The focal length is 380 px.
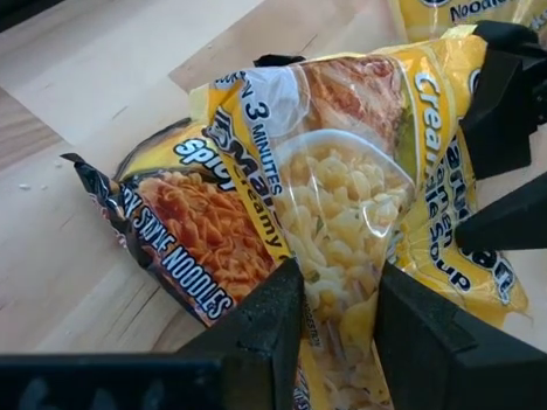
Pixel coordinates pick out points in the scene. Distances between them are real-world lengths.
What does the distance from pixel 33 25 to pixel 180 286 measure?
13.2 centimetres

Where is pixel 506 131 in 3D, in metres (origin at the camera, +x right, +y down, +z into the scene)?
(0.112, -0.036, 0.174)

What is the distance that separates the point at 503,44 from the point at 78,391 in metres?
0.218

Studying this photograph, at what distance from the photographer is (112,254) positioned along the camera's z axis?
0.492ft

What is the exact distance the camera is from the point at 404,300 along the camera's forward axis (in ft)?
0.247

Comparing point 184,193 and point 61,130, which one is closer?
point 184,193

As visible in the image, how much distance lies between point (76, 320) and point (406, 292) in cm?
11.7

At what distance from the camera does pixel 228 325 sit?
0.068 m

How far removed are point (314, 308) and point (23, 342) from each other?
10.4 cm

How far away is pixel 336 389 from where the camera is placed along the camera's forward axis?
0.097 metres

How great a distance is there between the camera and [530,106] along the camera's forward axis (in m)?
0.173

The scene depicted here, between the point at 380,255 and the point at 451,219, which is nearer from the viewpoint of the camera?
the point at 380,255

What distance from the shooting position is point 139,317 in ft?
0.481

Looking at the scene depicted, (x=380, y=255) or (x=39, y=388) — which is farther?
(x=380, y=255)

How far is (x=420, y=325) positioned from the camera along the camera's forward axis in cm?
6.7

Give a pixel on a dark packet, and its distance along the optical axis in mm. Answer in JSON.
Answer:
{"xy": [177, 248], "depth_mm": 122}

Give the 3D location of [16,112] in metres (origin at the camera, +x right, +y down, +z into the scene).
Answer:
(-0.099, -0.036, 0.154)

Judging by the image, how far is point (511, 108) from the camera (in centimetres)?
16.9
